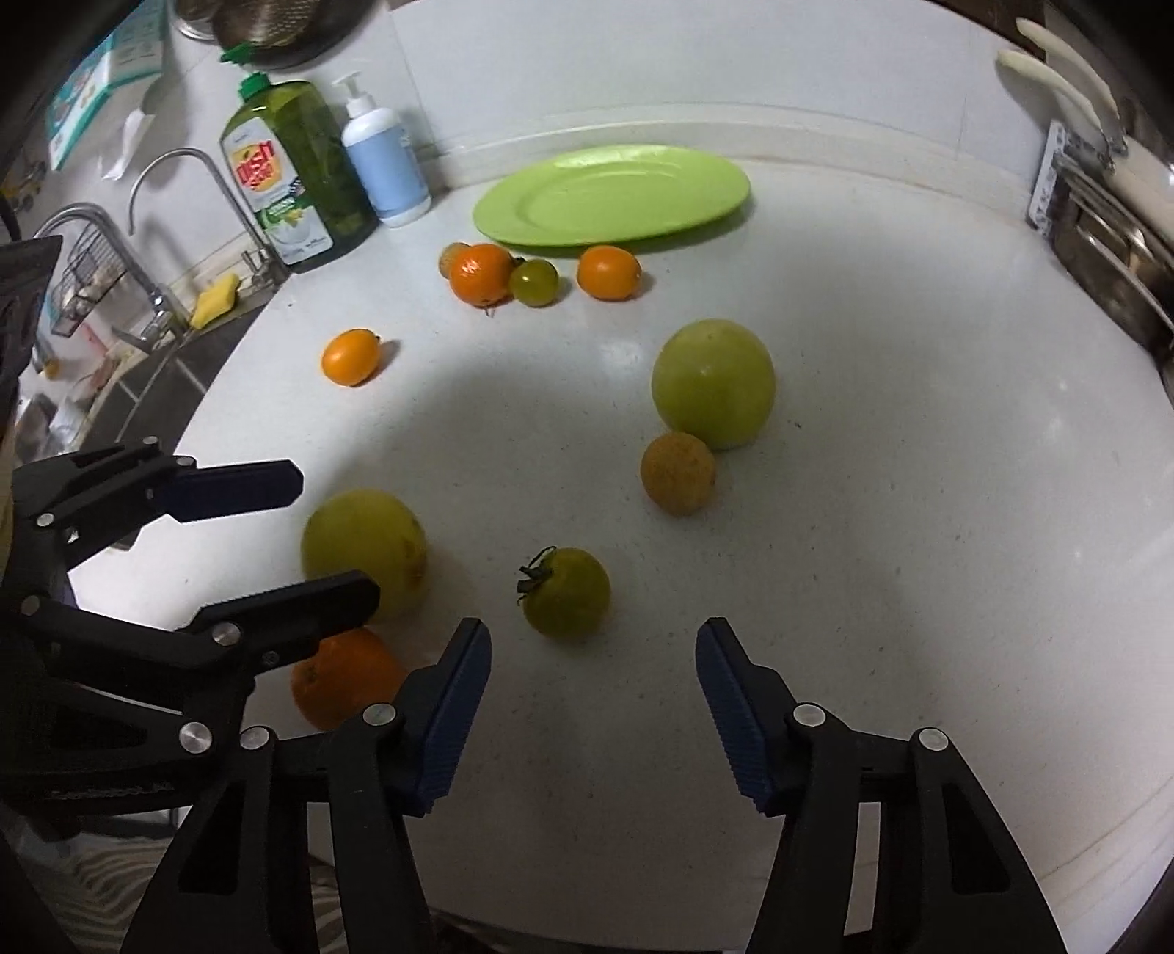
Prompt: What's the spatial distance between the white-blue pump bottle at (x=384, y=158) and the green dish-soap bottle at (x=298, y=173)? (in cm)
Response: 8.9 cm.

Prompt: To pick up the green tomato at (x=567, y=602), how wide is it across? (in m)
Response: 0.029 m.

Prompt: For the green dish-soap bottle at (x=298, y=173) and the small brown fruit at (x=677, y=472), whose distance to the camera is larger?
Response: The green dish-soap bottle.

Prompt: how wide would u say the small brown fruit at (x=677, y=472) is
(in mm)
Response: 30 mm.

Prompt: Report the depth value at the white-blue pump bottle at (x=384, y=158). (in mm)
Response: 304 mm.

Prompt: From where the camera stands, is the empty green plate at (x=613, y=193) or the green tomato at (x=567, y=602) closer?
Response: The green tomato.

